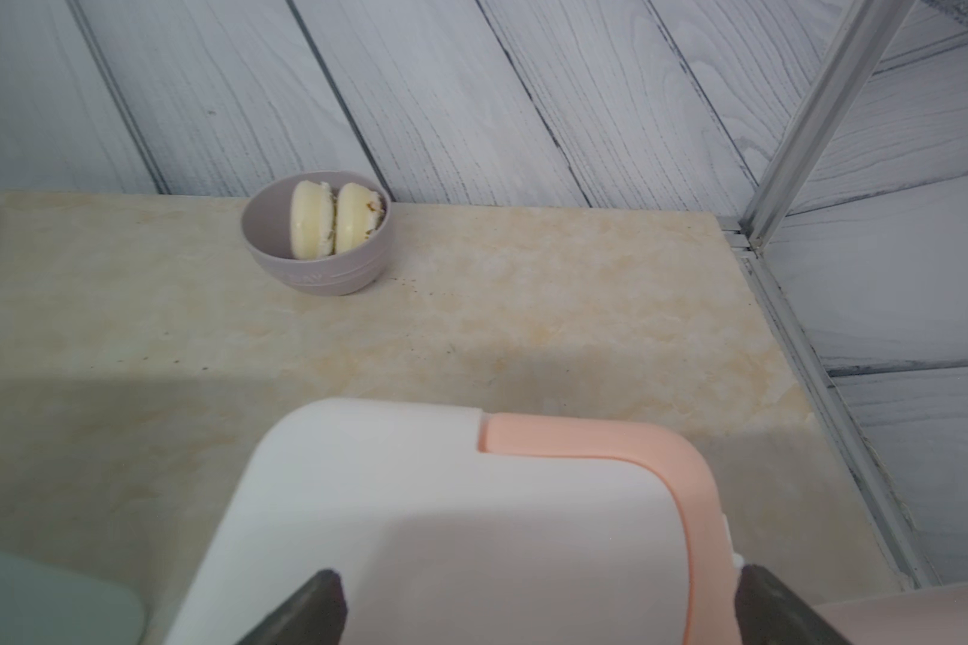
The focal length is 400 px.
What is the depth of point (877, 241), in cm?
36.0
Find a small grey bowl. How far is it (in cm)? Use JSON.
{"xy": [341, 273], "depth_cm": 31.7}
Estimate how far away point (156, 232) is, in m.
0.38
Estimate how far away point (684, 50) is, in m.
0.38
